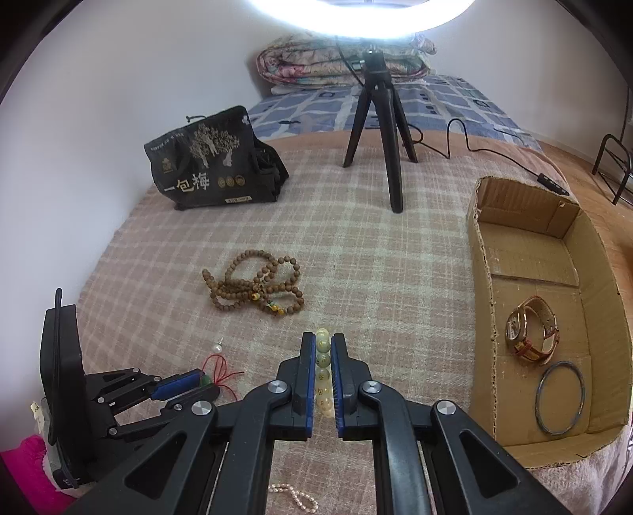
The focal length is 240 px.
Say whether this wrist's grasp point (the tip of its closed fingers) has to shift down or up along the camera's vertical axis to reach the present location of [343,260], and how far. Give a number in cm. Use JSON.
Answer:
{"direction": "up", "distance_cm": 5.2}

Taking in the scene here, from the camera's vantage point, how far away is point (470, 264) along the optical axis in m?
0.216

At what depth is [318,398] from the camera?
12.0cm

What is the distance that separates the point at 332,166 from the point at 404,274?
0.752ft

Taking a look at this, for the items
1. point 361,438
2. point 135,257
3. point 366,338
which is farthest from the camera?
point 135,257

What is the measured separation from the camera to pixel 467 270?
213 mm

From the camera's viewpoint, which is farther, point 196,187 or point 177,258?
point 196,187

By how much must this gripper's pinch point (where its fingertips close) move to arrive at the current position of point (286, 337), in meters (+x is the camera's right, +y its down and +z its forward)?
(-0.030, 0.019, 0.085)

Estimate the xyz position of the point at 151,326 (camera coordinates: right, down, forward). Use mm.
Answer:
(-212, 65, 253)

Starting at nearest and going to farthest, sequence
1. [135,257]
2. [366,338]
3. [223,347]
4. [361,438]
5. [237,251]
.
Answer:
[361,438], [366,338], [223,347], [237,251], [135,257]

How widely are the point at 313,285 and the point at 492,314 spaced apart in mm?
165

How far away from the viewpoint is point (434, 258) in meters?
0.230

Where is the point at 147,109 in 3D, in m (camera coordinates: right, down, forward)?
(-0.461, -0.447, 0.419)

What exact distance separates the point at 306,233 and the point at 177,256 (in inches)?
7.69

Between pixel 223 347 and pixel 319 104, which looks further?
pixel 319 104

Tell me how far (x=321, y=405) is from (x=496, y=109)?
3.218ft

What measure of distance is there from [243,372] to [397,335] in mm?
140

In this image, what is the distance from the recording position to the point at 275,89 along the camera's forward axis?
2.788ft

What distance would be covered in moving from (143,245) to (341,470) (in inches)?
17.83

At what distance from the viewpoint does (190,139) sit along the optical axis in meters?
0.280

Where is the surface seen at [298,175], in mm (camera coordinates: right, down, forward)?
(-32, -160, 367)

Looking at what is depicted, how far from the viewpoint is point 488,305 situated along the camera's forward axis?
13.2 cm

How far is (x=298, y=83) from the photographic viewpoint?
0.811 m

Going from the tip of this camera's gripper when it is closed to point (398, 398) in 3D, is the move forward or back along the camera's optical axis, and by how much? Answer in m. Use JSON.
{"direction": "back", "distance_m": 0.057}

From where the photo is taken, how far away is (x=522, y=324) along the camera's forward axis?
14.1 cm

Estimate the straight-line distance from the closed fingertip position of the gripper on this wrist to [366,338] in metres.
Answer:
0.081

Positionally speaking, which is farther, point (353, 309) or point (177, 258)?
point (177, 258)
